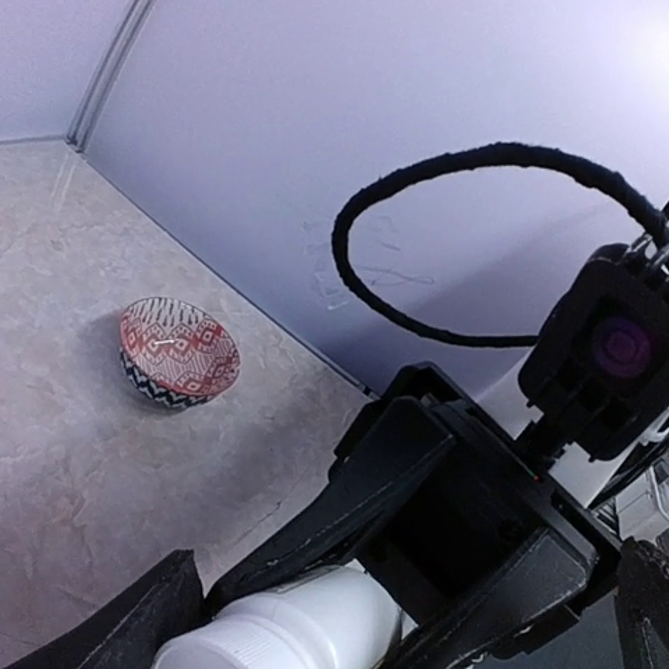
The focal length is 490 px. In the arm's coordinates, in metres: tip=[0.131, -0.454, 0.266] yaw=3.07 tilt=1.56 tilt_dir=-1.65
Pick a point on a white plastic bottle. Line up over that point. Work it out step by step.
White plastic bottle: at (333, 619)
Where the gripper would land: (375, 605)
Gap right in the picture ≈ -0.012 m
Gap up in the picture ≈ -0.011 m
Picture right, in the arm's axes = (cos(yaw), sin(yaw)) = (cos(3.07), sin(3.07)) = (-0.997, 0.072)
Picture up, in the arm's axes = (-sin(yaw), cos(yaw)) = (-0.072, -0.997)
Move = gap right × picture right + gap up × picture up = -0.012 × (-0.997, 0.072) + (-0.011) × (-0.072, -0.997) = (0.013, 0.010) m
Goal = tip + move = (0.131, -0.454) + (0.013, 0.010) = (0.144, -0.444) m
Length of the move = √(0.013² + 0.010²) = 0.016 m
Already lined up (within 0.02 m)? 0.016 < 0.02, so yes
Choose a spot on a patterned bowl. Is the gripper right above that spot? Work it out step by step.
Patterned bowl: at (181, 361)
Where the gripper would land: (375, 605)
Gap right in the picture ≈ -0.097 m
Gap up in the picture ≈ 0.322 m
Picture right, in the arm's axes = (cos(yaw), sin(yaw)) = (cos(3.07), sin(3.07)) = (-0.997, 0.072)
Picture up, in the arm's axes = (-sin(yaw), cos(yaw)) = (-0.072, -0.997)
Move = gap right × picture right + gap up × picture up = -0.097 × (-0.997, 0.072) + 0.322 × (-0.072, -0.997) = (0.074, -0.328) m
Goal = tip + move = (0.131, -0.454) + (0.074, -0.328) = (0.205, -0.782) m
Length of the move = √(0.074² + (-0.328)²) = 0.336 m
Lined up (within 0.02 m)? 0.336 ≥ 0.02, so no
